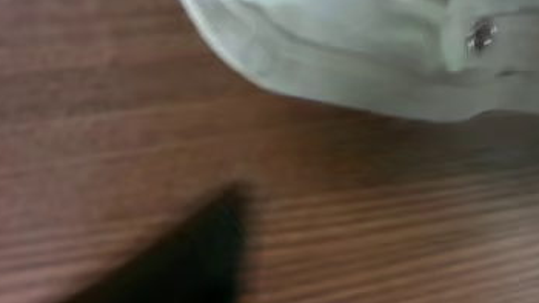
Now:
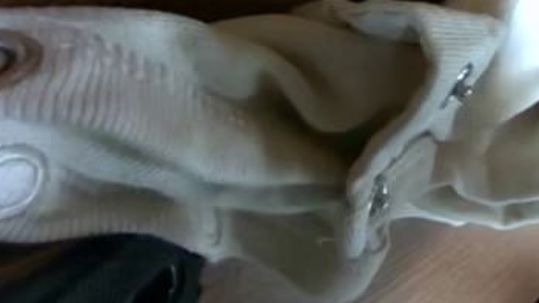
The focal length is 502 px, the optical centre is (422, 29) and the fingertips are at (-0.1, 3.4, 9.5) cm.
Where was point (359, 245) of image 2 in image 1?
[454, 58]
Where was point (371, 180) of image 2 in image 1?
[472, 13]
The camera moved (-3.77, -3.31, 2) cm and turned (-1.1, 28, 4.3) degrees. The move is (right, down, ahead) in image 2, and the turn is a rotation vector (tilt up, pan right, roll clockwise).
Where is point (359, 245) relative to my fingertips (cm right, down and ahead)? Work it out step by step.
Same point in image 1: (454, 58)
Lens distortion: small
Without the rotation = (454, 58) rotated by (1.1, -28, -4.3) degrees = (197, 58)
Shift in y = 58 - 245 = -187 px
Pixels from centre = 58 - 29 = 29 px
Depth = (focal length · move down - pixels from centre · move ahead) / shift = (502 · (-3.31) - 29 · 2) / (-187) = (-1661.62 - 58) / (-187) = -1719.62 / (-187) = 9.2 cm
Right of the camera = (x - centre x) · depth / focal length = (359 - 422) · 9.2 / 502 = -1.2 cm
Down from the camera = (y - centre y) · depth / focal length = (245 - 29) · 9.2 / 502 = 4.0 cm
Offset = (right, down, depth) - fingertips = (-1.2, 4.0, 9.2) - (-0.1, 3.4, 9.5) = (-1.1, 0.6, -0.3) cm
Would closing now pinch that exact spot? yes
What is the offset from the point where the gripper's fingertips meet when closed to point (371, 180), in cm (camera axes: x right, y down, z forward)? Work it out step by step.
Same point in image 1: (472, 13)
Lens distortion: small
Without the rotation = (472, 13) rotated by (1.1, -28, -4.3) degrees = (214, 7)
Shift in y = 7 - 180 = -173 px
Pixels from centre = 7 - 29 = -22 px
Depth = (focal length · move down - pixels from centre · move ahead) / shift = (502 · (-3.31) - (-22) · 2) / (-173) = (-1661.62 - (-44)) / (-173) = -1617.62 / (-173) = 9.4 cm
Right of the camera = (x - centre x) · depth / focal length = (371 - 422) · 9.4 / 502 = -1.0 cm
Down from the camera = (y - centre y) · depth / focal length = (180 - 29) · 9.4 / 502 = 2.8 cm
Offset = (right, down, depth) - fingertips = (-1.0, 2.8, 9.4) - (-0.1, 3.4, 9.5) = (-0.9, -0.6, -0.1) cm
Would closing now pinch that exact spot? yes
